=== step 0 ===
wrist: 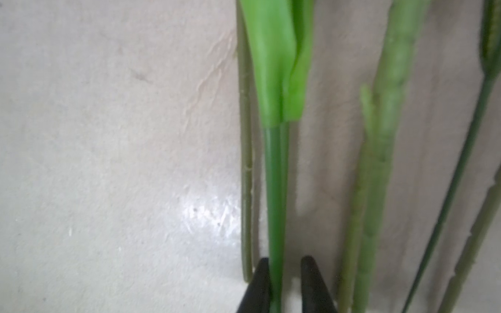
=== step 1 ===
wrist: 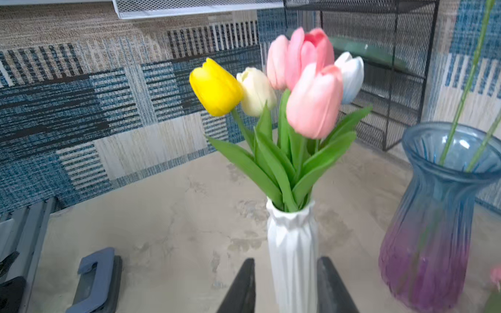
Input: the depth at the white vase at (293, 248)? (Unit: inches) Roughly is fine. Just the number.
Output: 10
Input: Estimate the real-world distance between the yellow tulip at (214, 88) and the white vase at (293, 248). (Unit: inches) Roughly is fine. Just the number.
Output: 7
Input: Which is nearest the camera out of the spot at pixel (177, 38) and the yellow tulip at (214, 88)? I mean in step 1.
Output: yellow tulip at (214, 88)
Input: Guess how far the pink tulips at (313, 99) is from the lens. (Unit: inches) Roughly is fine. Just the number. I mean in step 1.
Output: 6
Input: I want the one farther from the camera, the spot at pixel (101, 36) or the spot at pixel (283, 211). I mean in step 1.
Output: spot at pixel (101, 36)
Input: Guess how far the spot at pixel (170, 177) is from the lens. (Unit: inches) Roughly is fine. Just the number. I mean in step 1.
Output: 26
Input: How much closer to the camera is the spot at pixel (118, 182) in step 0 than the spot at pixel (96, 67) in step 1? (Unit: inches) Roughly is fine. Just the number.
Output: 18
